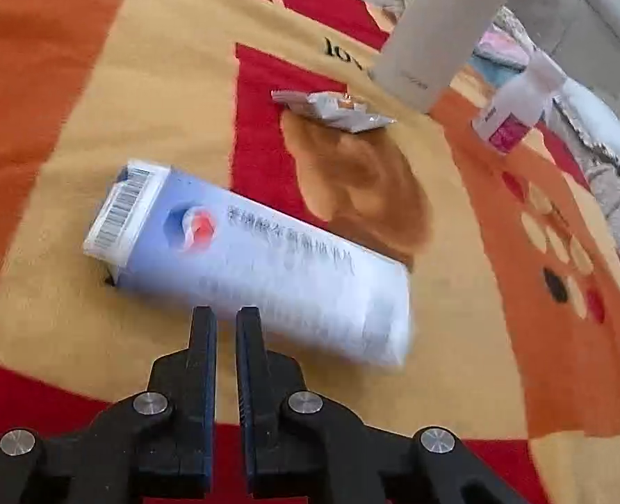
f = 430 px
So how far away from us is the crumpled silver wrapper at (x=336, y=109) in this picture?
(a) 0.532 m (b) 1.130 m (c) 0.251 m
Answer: c
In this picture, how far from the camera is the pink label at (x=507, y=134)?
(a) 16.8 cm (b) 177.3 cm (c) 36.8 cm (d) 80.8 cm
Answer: c
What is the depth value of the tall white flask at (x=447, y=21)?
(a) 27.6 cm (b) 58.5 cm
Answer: a
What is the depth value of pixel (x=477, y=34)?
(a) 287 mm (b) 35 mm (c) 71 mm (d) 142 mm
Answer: a
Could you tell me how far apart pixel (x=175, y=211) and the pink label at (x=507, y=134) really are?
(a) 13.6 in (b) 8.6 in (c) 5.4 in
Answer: a
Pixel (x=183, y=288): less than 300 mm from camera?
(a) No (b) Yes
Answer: b
